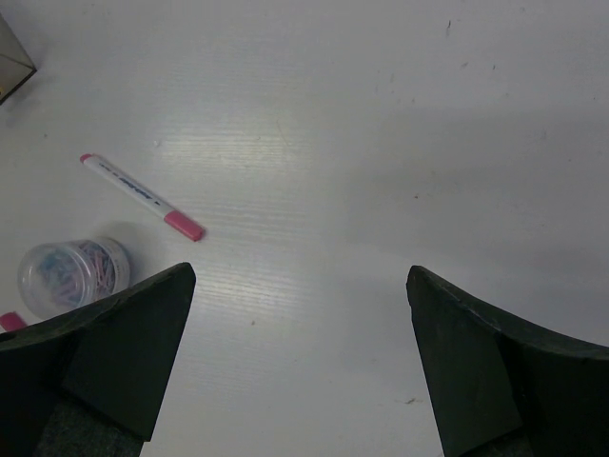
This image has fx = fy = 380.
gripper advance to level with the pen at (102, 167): 15.8 cm.
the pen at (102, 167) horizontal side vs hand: Left.
